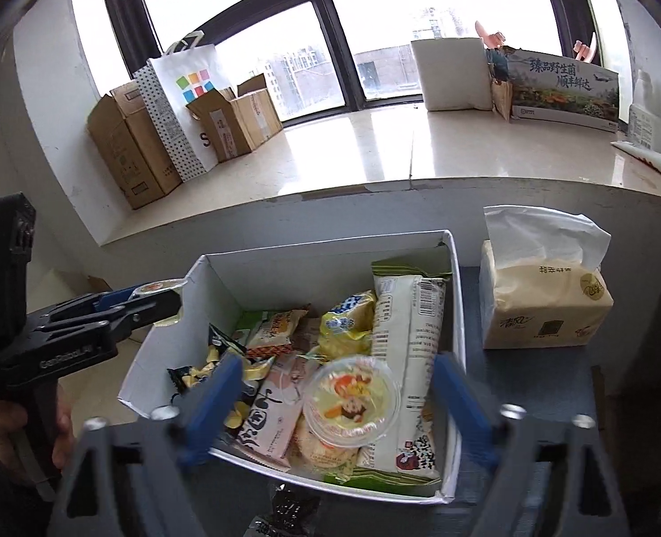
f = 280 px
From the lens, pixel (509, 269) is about 213 millimeters away.
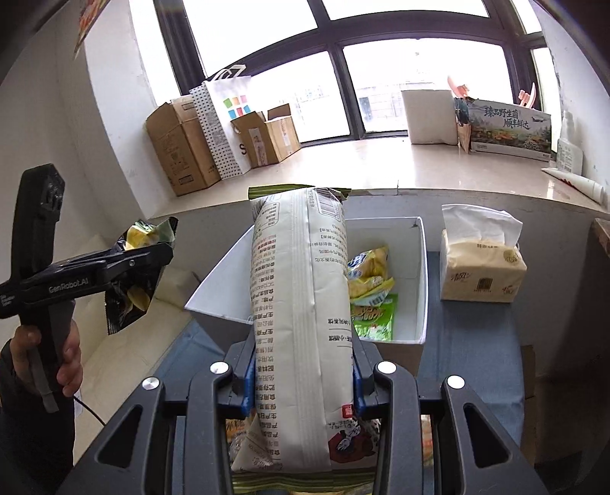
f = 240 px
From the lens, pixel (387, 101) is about 695 millimeters away.
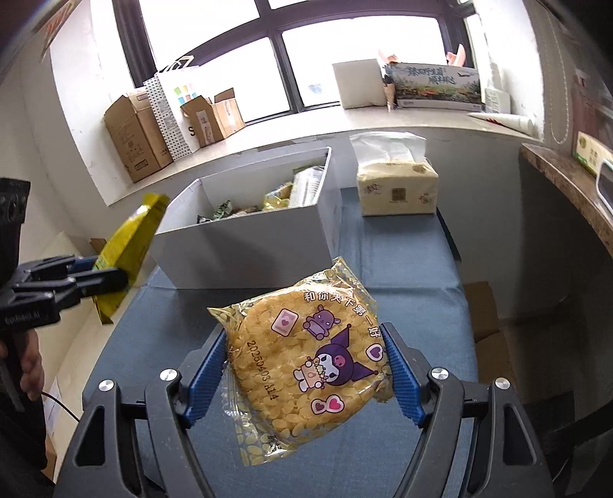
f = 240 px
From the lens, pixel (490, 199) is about 407 millimeters away.
